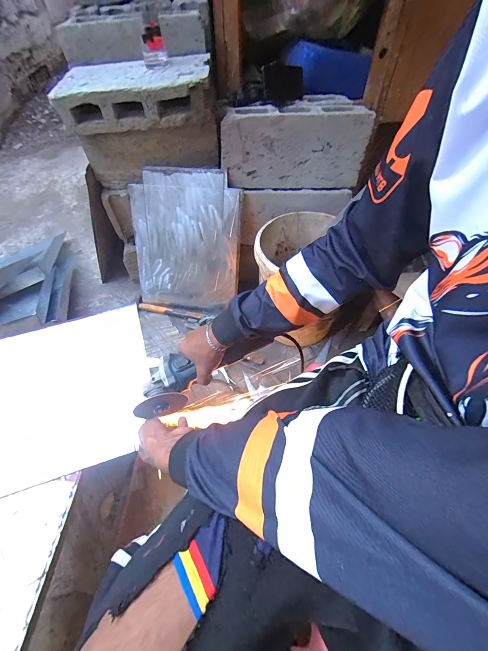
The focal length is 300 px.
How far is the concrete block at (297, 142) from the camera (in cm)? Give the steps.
Edge pixels: (220, 140), (370, 140)
True span: about 43.6 cm
Apparent span = 370 - 220 = 150 px
Depth = focal length * true span / apparent span = 300 * 43.6 / 150 = 87.2 cm
